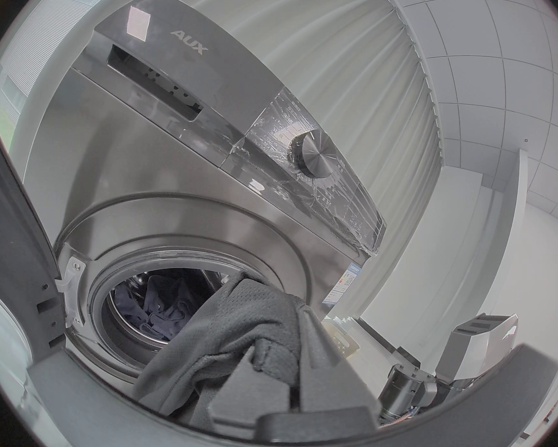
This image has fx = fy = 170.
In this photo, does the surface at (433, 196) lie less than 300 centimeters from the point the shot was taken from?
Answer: Yes.
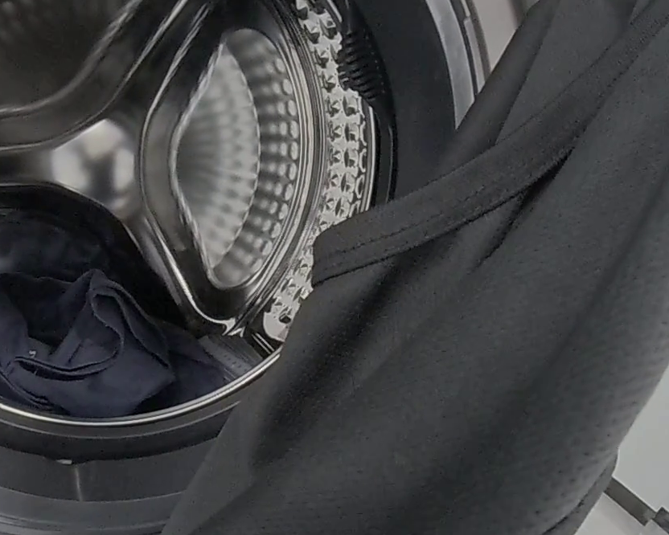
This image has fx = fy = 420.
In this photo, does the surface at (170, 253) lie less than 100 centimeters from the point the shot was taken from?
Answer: Yes.
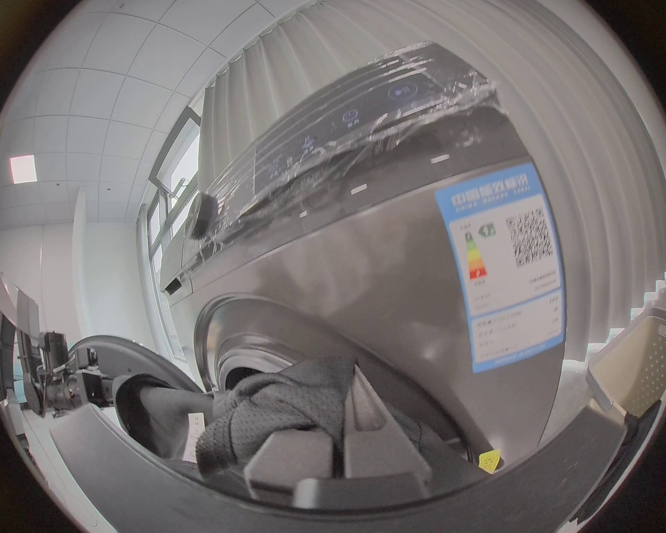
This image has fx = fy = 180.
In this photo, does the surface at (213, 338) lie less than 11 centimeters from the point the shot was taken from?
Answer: No.
